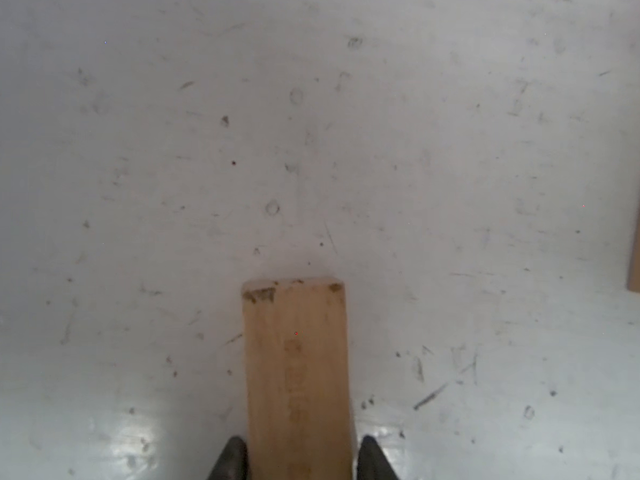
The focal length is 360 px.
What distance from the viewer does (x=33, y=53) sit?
0.284 ft

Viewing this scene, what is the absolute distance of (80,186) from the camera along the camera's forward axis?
3.48 inches

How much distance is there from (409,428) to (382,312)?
0.03 m

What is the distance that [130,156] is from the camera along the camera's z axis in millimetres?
91

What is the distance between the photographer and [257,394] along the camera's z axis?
0.266ft

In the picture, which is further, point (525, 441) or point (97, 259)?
point (525, 441)

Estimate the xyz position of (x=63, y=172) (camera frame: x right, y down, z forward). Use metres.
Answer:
(-0.065, -0.016, 0.088)

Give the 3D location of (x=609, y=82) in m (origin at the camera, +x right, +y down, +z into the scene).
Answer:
(0.087, -0.044, 0.116)

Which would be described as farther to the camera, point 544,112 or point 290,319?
point 544,112

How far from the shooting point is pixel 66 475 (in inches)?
3.43

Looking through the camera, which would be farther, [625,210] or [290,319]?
[625,210]

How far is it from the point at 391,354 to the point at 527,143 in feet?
0.23

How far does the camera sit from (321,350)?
0.08 m

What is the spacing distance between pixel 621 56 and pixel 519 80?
1.38 inches

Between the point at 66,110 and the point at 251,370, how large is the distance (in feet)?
0.25

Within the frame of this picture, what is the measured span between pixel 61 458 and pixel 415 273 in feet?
0.34

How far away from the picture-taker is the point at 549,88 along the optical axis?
11.2 centimetres

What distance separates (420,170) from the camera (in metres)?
0.10

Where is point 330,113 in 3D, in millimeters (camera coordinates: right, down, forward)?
(3, -32, 100)

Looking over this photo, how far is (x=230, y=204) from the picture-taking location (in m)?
0.10
